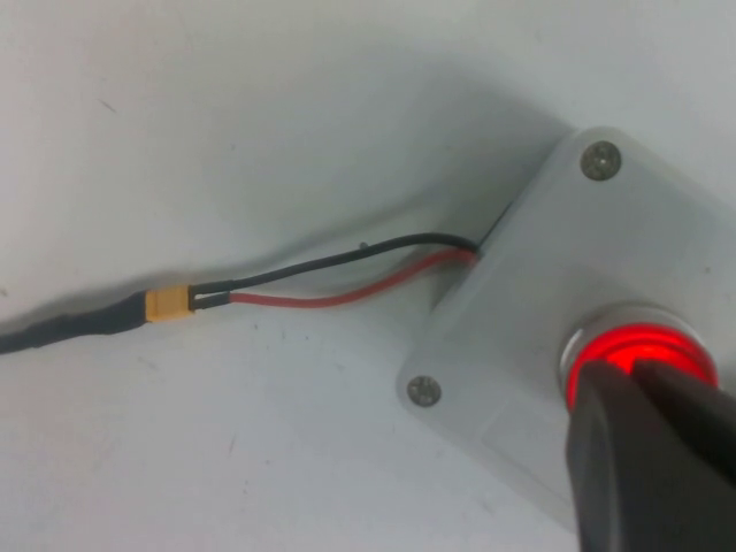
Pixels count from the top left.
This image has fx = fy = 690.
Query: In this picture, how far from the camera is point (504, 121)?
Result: 19.4 cm, roughly.
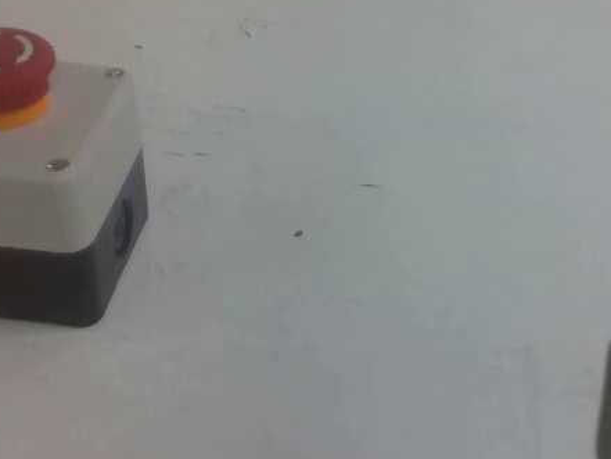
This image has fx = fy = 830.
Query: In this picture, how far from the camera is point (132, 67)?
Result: 43.5 cm, roughly.
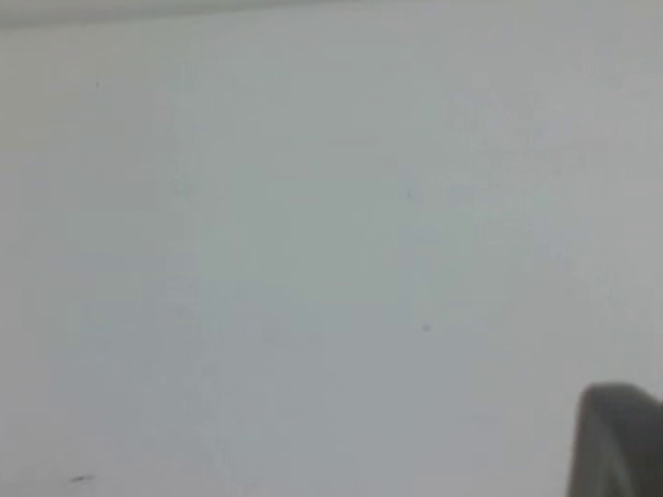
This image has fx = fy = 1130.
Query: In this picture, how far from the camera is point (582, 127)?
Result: 55.8 cm, roughly.
